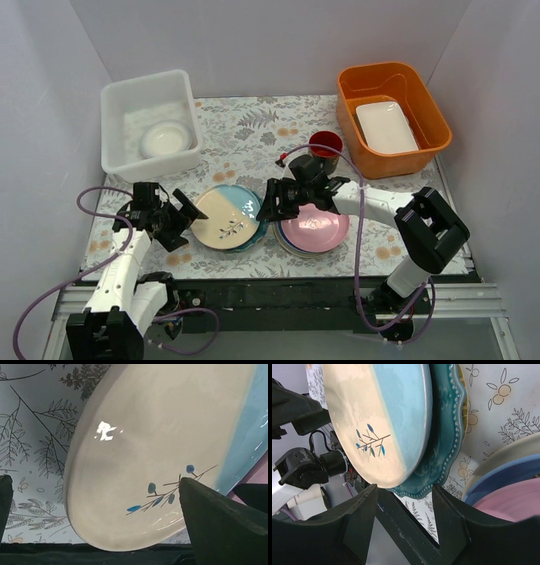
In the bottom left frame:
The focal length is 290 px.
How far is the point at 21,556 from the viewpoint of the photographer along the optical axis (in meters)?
0.27

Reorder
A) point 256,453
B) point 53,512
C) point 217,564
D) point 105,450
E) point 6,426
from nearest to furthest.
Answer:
point 217,564, point 105,450, point 6,426, point 53,512, point 256,453

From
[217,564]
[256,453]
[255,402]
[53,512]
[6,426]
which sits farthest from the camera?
[256,453]

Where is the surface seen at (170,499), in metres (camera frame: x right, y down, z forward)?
(0.028, 0.028, 0.238)

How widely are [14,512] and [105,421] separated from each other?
0.452ft

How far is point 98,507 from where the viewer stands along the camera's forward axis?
0.18 metres

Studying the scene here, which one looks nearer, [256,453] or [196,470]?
[196,470]

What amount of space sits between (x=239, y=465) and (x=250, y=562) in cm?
20.4

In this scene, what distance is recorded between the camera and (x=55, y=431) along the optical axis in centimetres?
19.8

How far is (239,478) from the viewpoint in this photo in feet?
0.93

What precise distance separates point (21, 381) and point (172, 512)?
166mm

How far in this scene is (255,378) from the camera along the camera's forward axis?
0.649 ft

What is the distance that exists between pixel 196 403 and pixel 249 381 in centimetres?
4.7

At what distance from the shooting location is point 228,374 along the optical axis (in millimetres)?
176

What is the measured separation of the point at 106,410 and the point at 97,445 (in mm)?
21

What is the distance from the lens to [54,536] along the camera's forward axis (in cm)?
27.9

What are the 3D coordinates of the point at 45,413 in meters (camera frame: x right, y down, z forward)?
(-0.059, -0.034, 0.185)

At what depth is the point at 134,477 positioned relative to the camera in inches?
7.33

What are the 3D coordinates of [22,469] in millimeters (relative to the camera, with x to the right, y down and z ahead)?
(-82, 4, 203)

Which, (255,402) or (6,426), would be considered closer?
(6,426)

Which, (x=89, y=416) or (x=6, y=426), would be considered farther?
(x=6, y=426)

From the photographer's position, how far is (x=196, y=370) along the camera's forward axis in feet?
0.51

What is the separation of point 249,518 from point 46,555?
0.25 m
